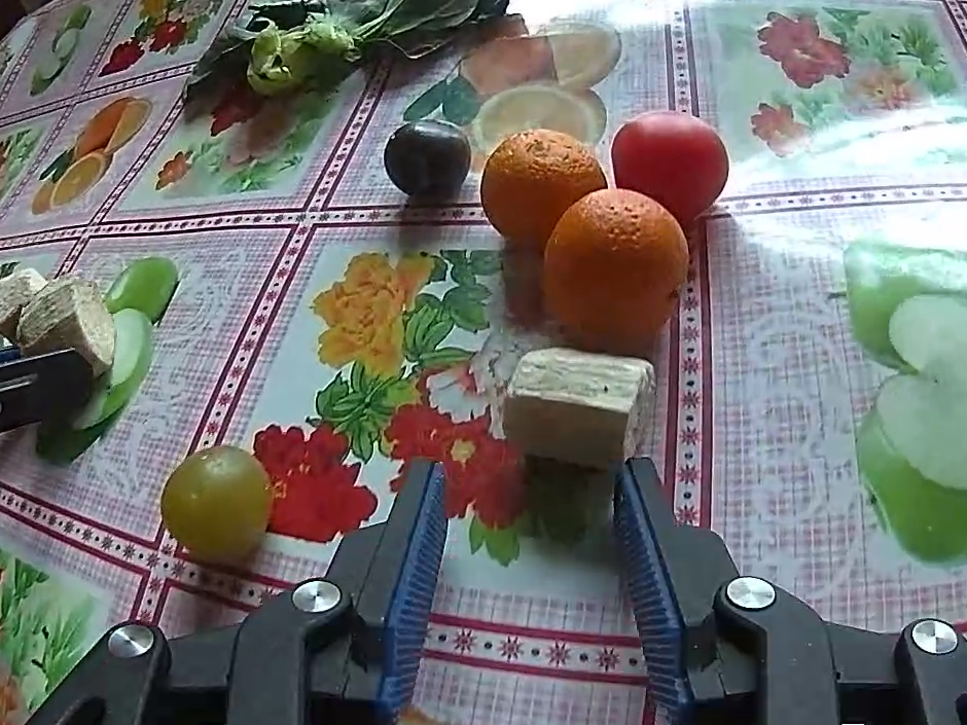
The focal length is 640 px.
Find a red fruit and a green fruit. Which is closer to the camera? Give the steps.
Red fruit: at (666, 154), depth ≈ 16.3 cm
Green fruit: at (214, 498), depth ≈ 12.2 cm
Compare the depths: 12.2 < 16.3
Answer: green fruit
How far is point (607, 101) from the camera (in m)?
0.21
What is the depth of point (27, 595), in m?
0.13
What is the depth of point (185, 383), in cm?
17.1
